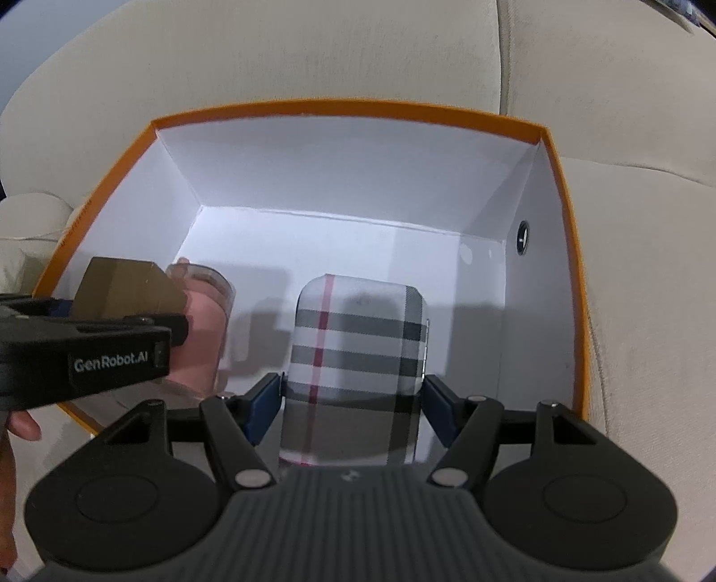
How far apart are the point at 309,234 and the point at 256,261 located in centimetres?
5.0

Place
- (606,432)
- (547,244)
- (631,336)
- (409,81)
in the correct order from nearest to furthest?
(547,244)
(606,432)
(631,336)
(409,81)

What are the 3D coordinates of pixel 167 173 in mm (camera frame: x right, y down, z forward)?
(-164, -111, 246)

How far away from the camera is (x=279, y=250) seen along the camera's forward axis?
273 millimetres

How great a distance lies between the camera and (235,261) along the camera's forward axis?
27.3 centimetres

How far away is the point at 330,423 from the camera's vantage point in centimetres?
12.2

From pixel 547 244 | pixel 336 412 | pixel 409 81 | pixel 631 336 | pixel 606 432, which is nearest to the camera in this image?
pixel 336 412

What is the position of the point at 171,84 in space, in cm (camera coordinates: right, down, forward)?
(-23.3, -27.6, 31.4)

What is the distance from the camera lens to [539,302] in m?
0.15

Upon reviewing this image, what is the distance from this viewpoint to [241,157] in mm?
236

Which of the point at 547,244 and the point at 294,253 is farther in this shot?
the point at 294,253

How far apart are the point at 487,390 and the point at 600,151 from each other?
38.0cm

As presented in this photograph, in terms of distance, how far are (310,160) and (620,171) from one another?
15.85 inches

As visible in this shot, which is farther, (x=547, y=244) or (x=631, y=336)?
(x=631, y=336)

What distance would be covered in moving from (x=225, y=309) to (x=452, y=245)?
0.587 ft

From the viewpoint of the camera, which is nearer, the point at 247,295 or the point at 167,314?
the point at 167,314

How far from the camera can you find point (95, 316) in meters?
0.14

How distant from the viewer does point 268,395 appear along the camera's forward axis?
0.11 meters

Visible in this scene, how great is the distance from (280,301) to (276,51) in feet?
0.94

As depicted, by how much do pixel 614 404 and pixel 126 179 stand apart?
1.358ft

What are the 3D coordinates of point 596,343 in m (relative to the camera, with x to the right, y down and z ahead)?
(0.194, 0.034, 0.215)

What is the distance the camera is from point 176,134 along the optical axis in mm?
218

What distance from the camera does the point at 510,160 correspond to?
7.09 inches
